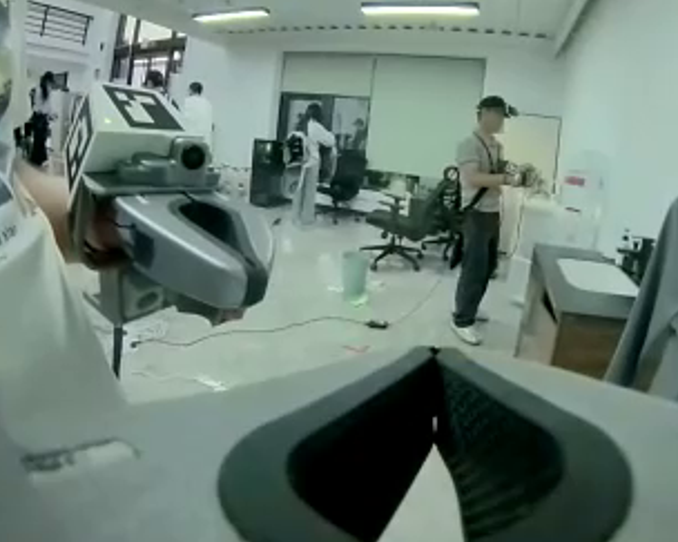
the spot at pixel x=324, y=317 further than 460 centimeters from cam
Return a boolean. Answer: False
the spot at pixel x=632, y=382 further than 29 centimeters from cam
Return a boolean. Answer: True
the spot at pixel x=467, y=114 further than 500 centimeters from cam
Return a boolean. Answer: False
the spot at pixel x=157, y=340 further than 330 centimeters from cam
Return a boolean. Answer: False
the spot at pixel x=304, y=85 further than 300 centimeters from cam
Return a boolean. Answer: True
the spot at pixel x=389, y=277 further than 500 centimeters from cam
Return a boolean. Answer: False
